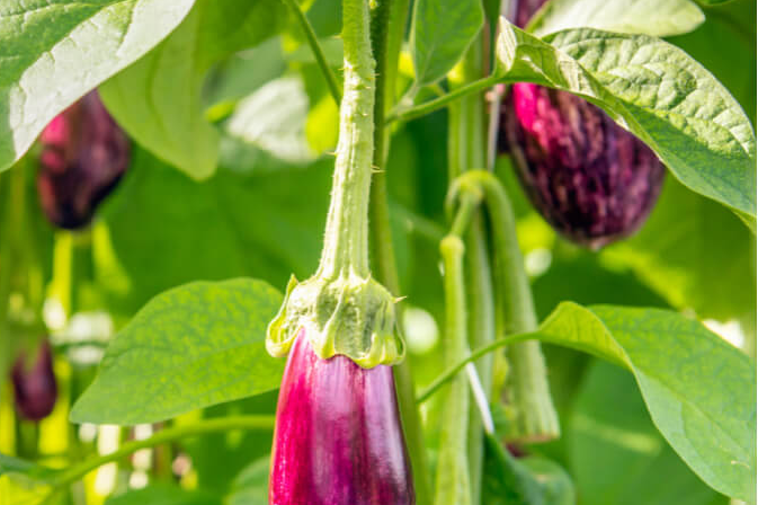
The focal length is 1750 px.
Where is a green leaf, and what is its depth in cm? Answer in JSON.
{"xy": [186, 355], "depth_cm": 80.9}
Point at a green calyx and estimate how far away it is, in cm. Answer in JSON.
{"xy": [339, 319], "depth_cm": 69.9}
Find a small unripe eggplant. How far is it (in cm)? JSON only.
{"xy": [340, 484], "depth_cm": 69.7}
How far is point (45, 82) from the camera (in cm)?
67.8
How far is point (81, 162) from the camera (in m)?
1.131
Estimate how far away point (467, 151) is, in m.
0.963
